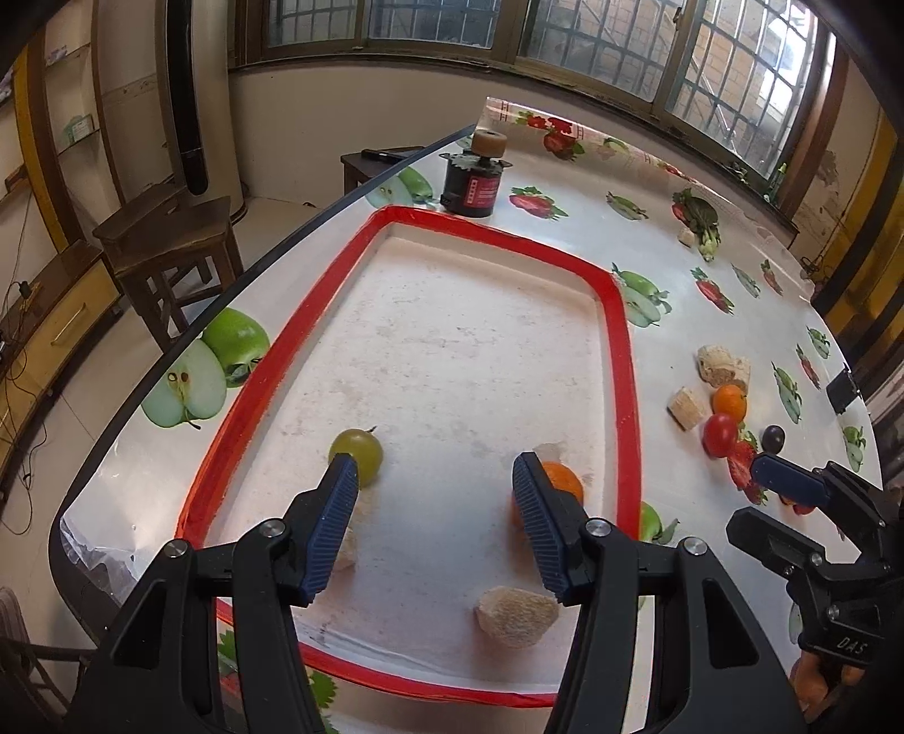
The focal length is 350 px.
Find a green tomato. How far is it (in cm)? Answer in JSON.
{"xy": [356, 442], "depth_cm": 15.4}
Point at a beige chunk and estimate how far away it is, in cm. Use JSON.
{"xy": [516, 617], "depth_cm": 11.0}
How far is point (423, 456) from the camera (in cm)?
17.8
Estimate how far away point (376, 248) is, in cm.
27.0
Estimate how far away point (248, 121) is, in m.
1.314
